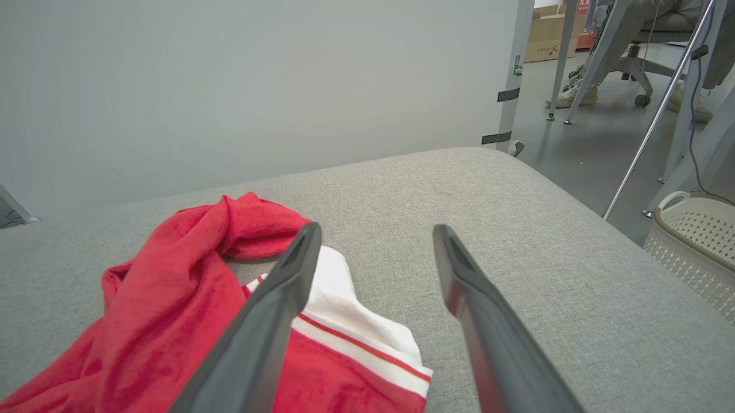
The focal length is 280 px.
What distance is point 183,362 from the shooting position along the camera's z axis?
17.3 centimetres

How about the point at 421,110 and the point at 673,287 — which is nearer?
the point at 673,287

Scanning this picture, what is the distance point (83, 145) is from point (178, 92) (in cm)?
26.5

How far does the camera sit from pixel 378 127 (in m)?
0.60

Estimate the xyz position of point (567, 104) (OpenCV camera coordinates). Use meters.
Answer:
(1.092, -0.555, 1.505)

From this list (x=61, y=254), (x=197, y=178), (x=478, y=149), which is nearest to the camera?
(x=61, y=254)

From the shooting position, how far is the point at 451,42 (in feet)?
1.68

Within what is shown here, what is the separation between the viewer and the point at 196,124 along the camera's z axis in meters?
0.57

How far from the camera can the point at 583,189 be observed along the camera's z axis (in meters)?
0.92

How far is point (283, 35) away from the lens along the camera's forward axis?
487mm

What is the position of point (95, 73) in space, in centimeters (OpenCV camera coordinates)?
(-50.4, -24.7, 49.8)

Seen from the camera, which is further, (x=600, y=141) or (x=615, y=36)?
(x=600, y=141)

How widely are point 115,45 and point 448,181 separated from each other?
0.62 m

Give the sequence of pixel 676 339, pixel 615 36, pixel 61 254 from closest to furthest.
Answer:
pixel 676 339 → pixel 61 254 → pixel 615 36

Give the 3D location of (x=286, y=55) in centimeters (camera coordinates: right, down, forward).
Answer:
(-14.5, -27.2, 50.6)

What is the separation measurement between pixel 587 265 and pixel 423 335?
0.523ft

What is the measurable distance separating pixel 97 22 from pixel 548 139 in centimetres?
150.4

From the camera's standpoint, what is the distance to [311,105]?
0.56 metres

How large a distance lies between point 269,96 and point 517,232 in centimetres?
49.5

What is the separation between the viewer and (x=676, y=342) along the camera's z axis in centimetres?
17.7

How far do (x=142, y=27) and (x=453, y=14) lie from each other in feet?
1.76

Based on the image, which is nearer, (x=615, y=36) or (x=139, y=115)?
(x=139, y=115)

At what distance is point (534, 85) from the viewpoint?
1.92 m
